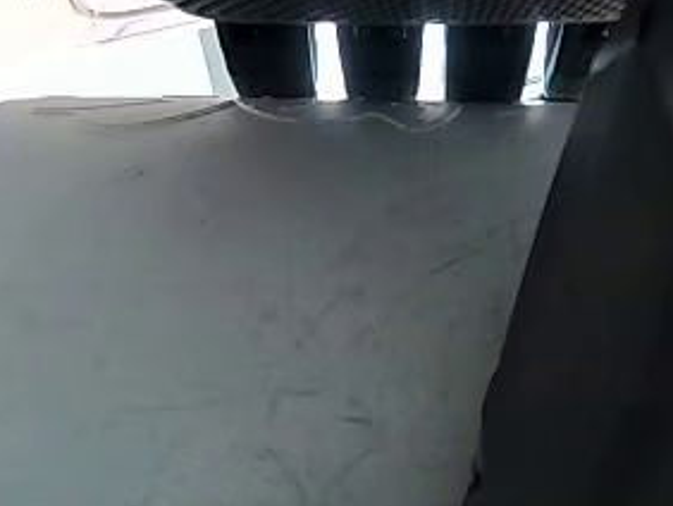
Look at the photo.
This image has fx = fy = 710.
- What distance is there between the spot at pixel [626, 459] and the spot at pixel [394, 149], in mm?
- About 48 millimetres.
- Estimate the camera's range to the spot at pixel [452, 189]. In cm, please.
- About 8.5 centimetres.
